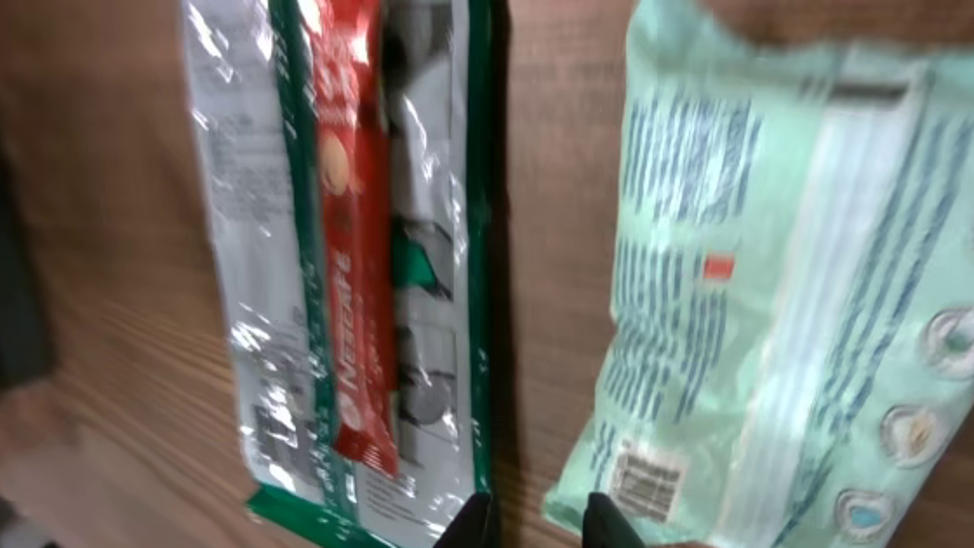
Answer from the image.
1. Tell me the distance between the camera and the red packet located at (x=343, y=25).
0.153 m.
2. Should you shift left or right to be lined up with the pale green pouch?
Right.
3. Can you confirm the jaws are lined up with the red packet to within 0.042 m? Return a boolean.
False
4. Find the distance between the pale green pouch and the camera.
0.089 m.
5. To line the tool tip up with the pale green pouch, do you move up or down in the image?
Up.
